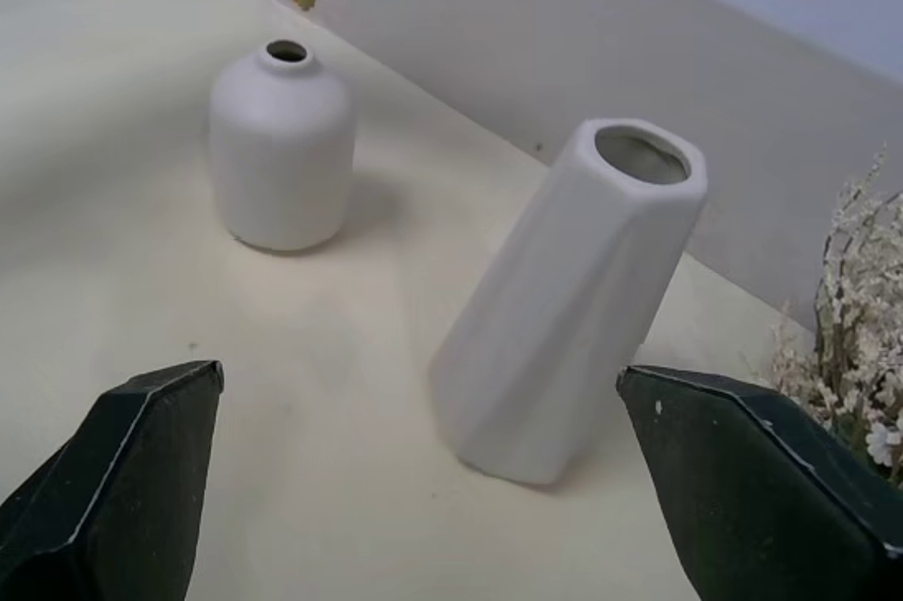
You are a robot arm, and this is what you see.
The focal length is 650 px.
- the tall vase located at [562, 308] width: 59 millimeters
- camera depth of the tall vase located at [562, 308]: 222 millimeters
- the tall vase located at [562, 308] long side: 151 millimeters
